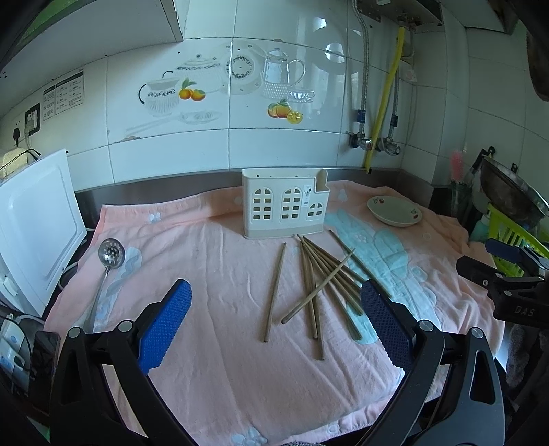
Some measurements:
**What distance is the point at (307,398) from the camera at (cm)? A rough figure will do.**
Close to 18 centimetres.

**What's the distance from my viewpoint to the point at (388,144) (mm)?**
Its depth is about 598 millimetres.

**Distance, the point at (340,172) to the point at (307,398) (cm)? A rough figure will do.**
Close to 59 centimetres.

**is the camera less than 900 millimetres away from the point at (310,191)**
yes

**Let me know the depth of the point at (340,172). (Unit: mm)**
About 620 millimetres from the camera.

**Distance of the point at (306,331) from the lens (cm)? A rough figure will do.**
27 centimetres from the camera.

